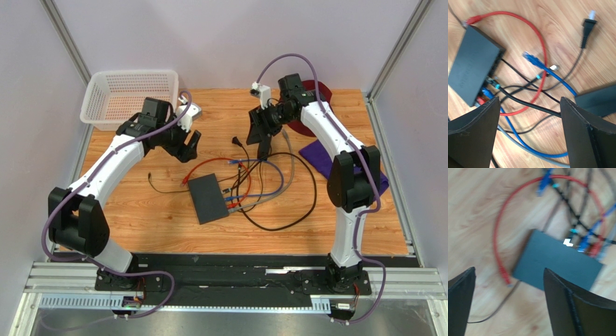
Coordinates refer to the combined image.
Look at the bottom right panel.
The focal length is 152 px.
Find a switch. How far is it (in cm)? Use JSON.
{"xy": [556, 260], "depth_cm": 28.7}
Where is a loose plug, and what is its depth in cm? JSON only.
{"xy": [506, 278], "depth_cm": 30.3}
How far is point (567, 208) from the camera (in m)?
0.305
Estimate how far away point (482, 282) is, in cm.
30.9
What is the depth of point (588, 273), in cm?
29.4
